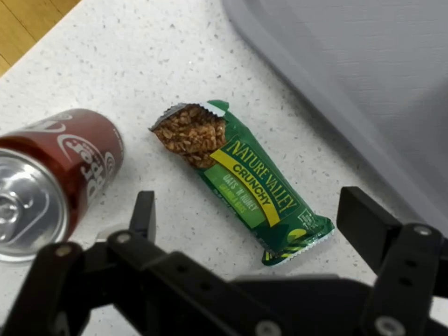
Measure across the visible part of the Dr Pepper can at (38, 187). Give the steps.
Real size: about 5.0 cm
Edge pixels: (6, 134), (68, 236)
Apparent size = sqrt((68 - 6)^2 + (236 - 134)^2) = 119 px
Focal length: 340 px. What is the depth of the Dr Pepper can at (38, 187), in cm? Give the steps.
Distance from the camera = focal length * real size / apparent size = 340 * 5.0 / 119 = 14.3 cm
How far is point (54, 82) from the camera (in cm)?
22.8
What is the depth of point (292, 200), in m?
0.222
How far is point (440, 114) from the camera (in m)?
0.219
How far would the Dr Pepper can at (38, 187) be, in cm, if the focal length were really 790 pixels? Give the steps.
Distance from the camera = focal length * real size / apparent size = 790 * 5.0 / 119 = 33.2 cm
